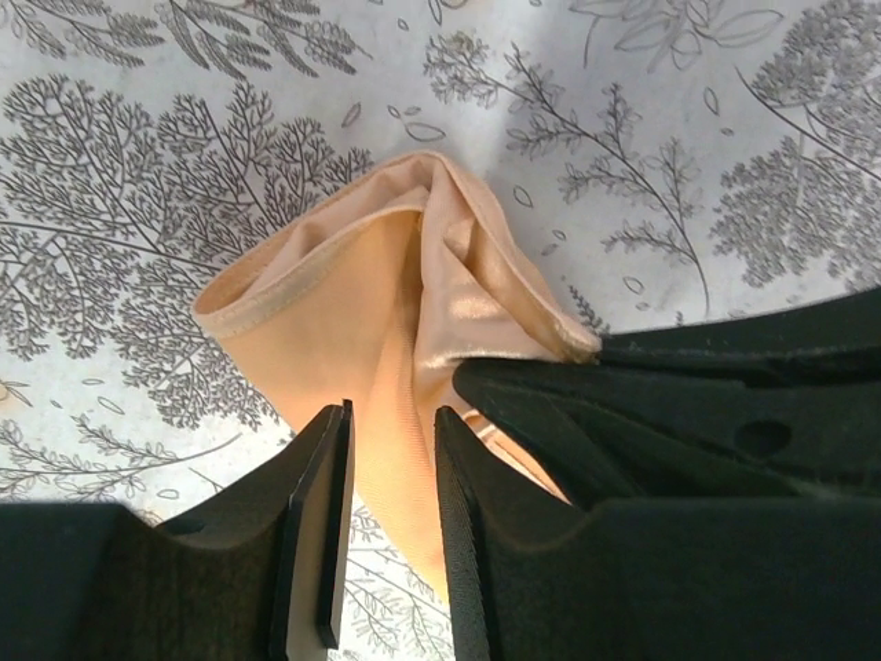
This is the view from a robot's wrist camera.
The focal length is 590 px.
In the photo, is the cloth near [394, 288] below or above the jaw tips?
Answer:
above
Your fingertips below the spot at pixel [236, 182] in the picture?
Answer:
yes
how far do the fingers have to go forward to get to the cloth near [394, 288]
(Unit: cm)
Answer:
roughly 2.8 centimetres
